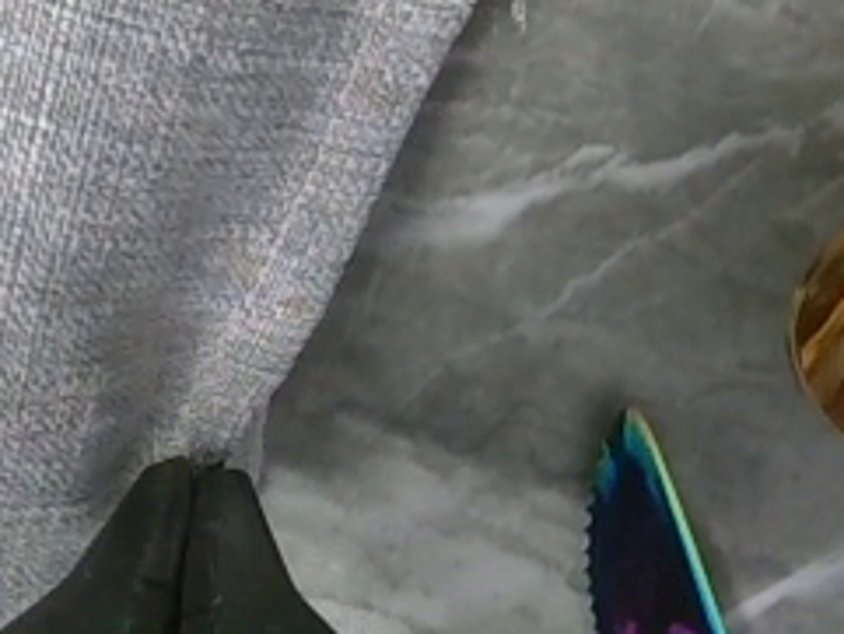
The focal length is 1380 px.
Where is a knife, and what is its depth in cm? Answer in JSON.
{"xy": [656, 621], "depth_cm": 16.5}
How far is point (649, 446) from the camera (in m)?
0.156
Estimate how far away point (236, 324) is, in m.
0.151
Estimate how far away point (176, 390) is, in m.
0.157
